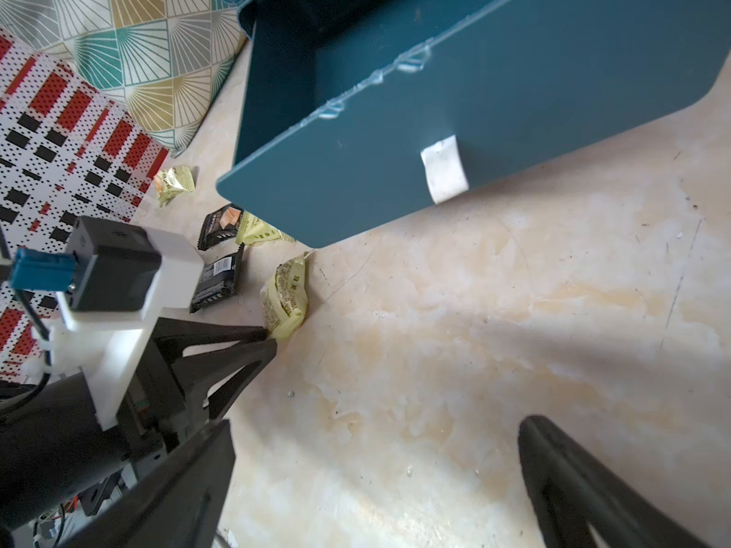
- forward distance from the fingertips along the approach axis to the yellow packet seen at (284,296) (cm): 16.7
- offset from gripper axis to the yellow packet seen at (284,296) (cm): left 7.7, down 5.3
